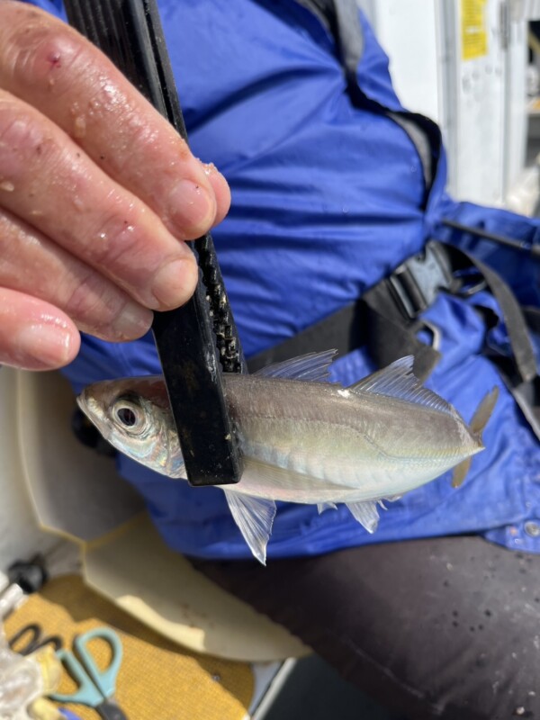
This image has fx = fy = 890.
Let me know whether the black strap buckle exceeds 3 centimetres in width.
Yes.
